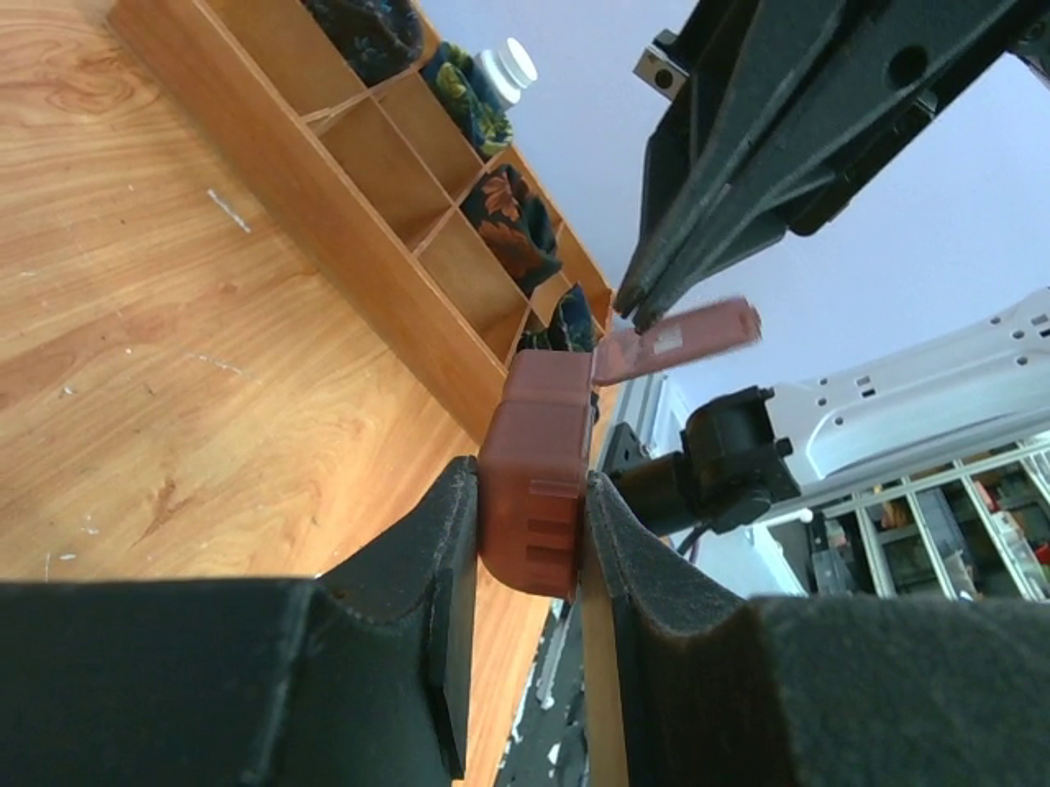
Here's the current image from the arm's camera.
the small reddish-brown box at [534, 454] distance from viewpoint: 0.128 metres
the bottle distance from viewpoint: 0.531 metres
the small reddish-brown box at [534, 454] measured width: 0.021 metres
